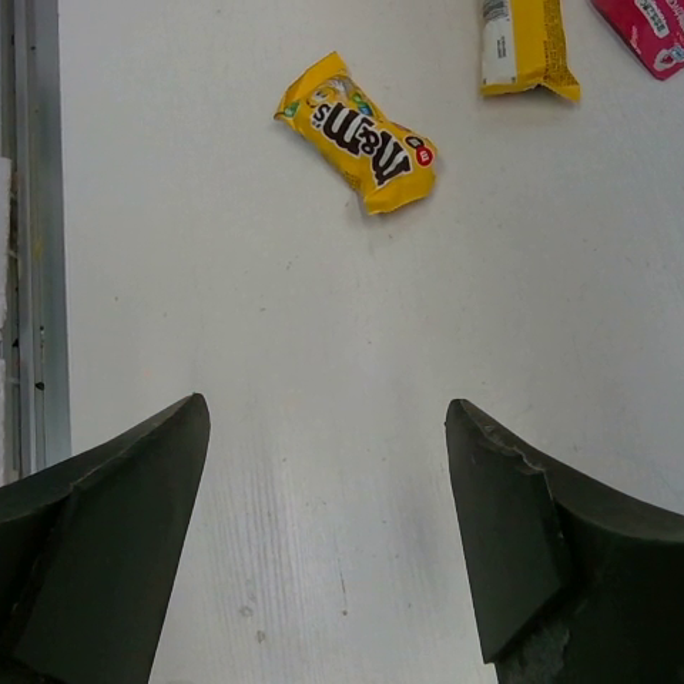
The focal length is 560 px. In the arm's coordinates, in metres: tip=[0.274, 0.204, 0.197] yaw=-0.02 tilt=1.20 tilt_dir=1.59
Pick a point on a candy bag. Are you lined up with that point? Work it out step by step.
Candy bag: at (670, 32)
Where the gripper would land if lowered vertically: (369, 476)
Error right in the image ≈ 0.201 m
Error up in the image ≈ 0.282 m
Image right, in the arm's axes = (cos(yaw), sin(yaw)) = (cos(-0.02), sin(-0.02)) = (1.000, -0.020)
Image up, in the arm's axes = (-sin(yaw), cos(yaw)) = (0.020, 1.000)
Move = error right × image right + error up × image up = 0.201 × (1.000, -0.020) + 0.282 × (0.020, 1.000) = (0.207, 0.278) m
New position = tip + move = (0.274, 0.204) + (0.207, 0.278) = (0.481, 0.482) m
Length of the move = √(0.207² + 0.278²) = 0.347 m
Lined up (within 0.02 m)? 0.347 ≥ 0.02, so no
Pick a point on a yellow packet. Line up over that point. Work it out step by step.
Yellow packet: at (385, 160)
Where the gripper would land if lowered vertically: (369, 476)
Error right in the image ≈ 0.013 m
Error up in the image ≈ 0.186 m
Image right, in the arm's axes = (cos(yaw), sin(yaw)) = (cos(-0.02), sin(-0.02)) = (1.000, -0.020)
Image up, in the arm's axes = (-sin(yaw), cos(yaw)) = (0.020, 1.000)
Move = error right × image right + error up × image up = 0.013 × (1.000, -0.020) + 0.186 × (0.020, 1.000) = (0.017, 0.186) m
New position = tip + move = (0.274, 0.204) + (0.017, 0.186) = (0.291, 0.390) m
Length of the move = √(0.017² + 0.186²) = 0.187 m
Lined up before the move (within 0.02 m)? 0.187 ≥ 0.02, so no
